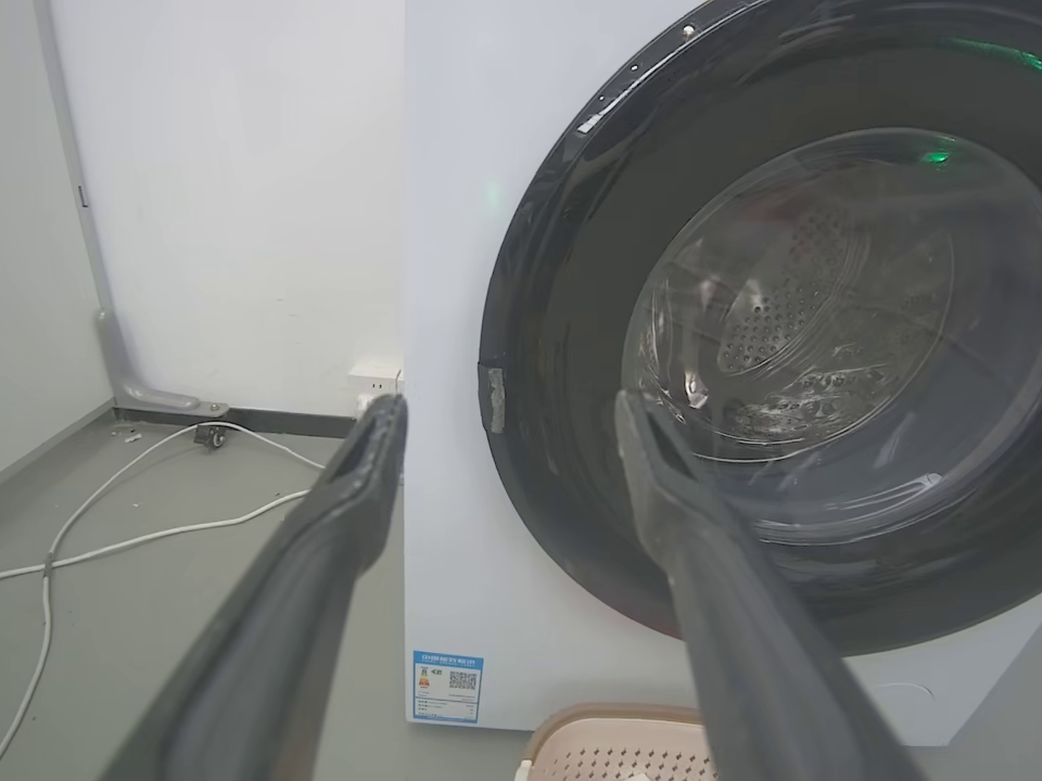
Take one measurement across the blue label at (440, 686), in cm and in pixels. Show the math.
Physical size ≈ 7.2 cm
Edges: (411, 684), (481, 690)
Apparent size = √((481 − 411)² + (690 − 684)²) = 70 px
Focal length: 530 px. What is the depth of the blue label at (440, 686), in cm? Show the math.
Distance = focal length × physical size / apparent size = 530 × 7.2 / 70 = 54.5 cm
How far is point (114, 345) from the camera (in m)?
1.008
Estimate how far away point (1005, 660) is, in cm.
51.4
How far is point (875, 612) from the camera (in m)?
0.411
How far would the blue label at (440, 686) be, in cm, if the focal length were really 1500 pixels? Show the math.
Distance = focal length × physical size / apparent size = 1500 × 7.2 / 70 = 154.3 cm
